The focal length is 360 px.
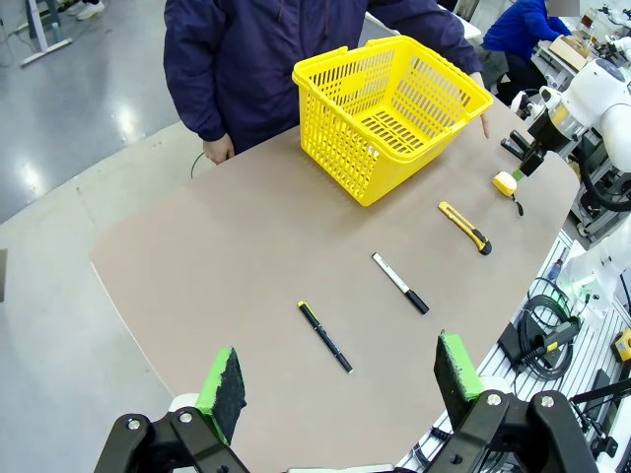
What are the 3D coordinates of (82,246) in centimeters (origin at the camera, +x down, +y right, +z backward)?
(3.5, -107.9, -142.8)

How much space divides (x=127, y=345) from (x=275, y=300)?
106.2cm

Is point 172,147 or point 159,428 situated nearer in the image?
point 159,428

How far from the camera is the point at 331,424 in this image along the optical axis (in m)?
0.471

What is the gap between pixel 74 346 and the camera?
121.9 centimetres

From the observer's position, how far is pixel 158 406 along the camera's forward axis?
1194 mm

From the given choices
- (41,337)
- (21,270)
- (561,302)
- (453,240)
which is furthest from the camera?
(21,270)

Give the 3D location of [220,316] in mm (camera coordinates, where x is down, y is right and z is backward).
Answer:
(117, -141, -521)

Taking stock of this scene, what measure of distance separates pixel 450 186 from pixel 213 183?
49.6cm

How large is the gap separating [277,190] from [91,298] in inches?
46.33

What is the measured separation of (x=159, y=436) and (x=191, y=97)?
0.750 m

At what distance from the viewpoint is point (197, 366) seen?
0.477 metres

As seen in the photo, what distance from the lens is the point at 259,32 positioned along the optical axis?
23.95 inches

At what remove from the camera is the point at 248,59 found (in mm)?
645

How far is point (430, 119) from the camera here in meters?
0.751

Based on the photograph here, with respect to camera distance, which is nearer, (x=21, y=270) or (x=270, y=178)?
(x=270, y=178)

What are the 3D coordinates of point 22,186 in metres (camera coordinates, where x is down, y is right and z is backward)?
(-0.292, -1.615, -1.493)

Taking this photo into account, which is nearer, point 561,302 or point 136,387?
point 561,302

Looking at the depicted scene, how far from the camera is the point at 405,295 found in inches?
23.33

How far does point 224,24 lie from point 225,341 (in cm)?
58.7

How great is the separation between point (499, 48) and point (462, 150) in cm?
215.4

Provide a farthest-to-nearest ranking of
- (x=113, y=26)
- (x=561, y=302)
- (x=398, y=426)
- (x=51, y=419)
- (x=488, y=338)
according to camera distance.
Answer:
1. (x=113, y=26)
2. (x=51, y=419)
3. (x=561, y=302)
4. (x=488, y=338)
5. (x=398, y=426)

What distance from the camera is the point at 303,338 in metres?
0.528
